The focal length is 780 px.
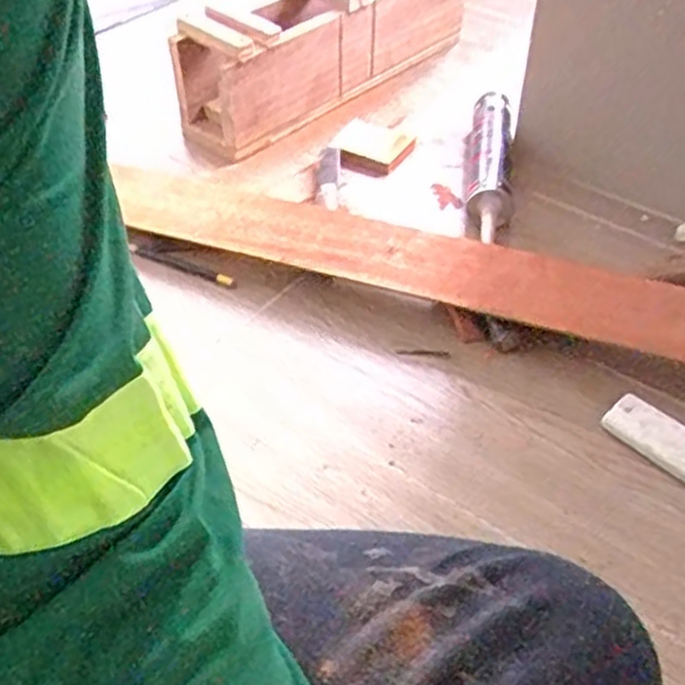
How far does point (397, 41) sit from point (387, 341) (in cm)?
52.0

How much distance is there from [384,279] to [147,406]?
0.448 metres

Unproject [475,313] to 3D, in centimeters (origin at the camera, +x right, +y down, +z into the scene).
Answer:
(12.0, -2.6, 69.4)

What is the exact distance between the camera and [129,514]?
0.944 feet

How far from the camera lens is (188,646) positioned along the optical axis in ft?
0.944

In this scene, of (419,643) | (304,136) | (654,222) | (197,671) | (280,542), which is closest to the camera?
(197,671)

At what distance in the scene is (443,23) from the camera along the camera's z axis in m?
1.088

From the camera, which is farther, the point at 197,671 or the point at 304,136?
the point at 304,136

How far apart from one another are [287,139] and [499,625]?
2.361 feet

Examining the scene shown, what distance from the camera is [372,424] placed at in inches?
25.16

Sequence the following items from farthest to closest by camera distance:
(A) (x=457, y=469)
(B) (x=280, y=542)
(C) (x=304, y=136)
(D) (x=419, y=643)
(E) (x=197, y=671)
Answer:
(C) (x=304, y=136), (A) (x=457, y=469), (B) (x=280, y=542), (D) (x=419, y=643), (E) (x=197, y=671)

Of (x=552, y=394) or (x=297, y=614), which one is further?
(x=552, y=394)

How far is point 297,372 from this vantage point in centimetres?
69.2

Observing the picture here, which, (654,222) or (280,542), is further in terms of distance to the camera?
(654,222)

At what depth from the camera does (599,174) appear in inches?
37.11

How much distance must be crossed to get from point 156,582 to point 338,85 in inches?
32.21

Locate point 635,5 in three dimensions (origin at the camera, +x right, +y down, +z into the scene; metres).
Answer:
(0.262, -0.301, 0.696)

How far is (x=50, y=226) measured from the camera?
250 mm

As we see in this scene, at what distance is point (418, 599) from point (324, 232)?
46.3 cm

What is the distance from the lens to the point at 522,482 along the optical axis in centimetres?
60.0

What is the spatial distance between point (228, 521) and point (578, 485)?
35.9 cm

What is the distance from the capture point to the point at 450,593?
0.366m

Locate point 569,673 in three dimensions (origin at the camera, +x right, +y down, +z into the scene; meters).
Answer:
(0.102, 0.148, 0.343)
